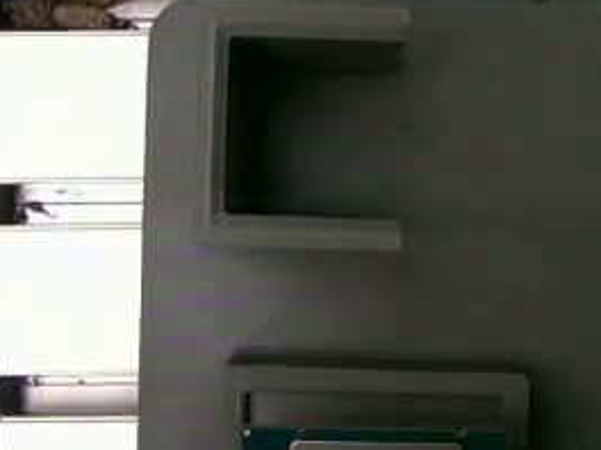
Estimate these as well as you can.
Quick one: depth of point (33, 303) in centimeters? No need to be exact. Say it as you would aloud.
Nineteen centimetres.
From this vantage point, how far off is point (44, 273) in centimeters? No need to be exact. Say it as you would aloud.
Nineteen centimetres.
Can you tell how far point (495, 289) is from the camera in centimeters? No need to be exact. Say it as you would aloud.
Eighteen centimetres.
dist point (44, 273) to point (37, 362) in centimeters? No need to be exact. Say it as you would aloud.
Two centimetres.
